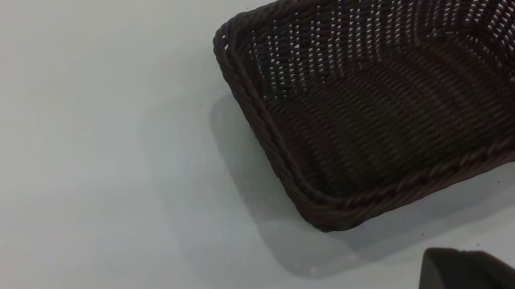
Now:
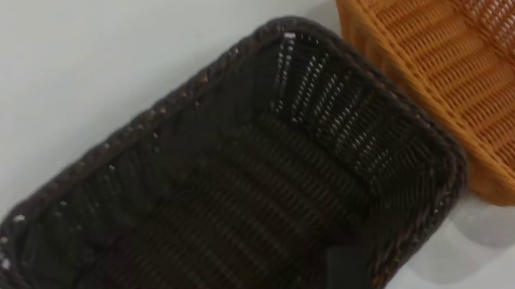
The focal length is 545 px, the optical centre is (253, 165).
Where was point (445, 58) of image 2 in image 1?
out of view
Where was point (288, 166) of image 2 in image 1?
[467, 78]
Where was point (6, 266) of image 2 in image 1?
[227, 48]
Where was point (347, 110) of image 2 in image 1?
out of view
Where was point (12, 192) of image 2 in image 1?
hidden
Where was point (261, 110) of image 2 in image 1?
[453, 32]
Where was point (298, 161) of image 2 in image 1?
[478, 77]
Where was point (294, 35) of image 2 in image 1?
out of view
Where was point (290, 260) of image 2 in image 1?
[448, 148]
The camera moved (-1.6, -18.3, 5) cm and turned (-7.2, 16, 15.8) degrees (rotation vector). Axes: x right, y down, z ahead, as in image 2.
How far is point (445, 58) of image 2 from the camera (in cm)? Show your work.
Match in image 1: out of view, so can't triangulate
Depth ~ 58.7 cm
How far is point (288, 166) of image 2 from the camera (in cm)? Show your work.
Match in image 1: (467, 78)
Lens distortion: small
With the camera's turn undone = (467, 78) rotated by (7.2, -16, -15.8) degrees = (271, -20)
Parallax in y = -20 - 166 = -186 px
Pixels from centre = -20 - 165 = -185 px
Depth = (focal length * move down - pixels from centre * move ahead) / parallax = (545 * (-18.3) - (-185) * 5) / (-186) = (-9973.5 - (-925)) / (-186) = -9048.5 / (-186) = 48.6 cm
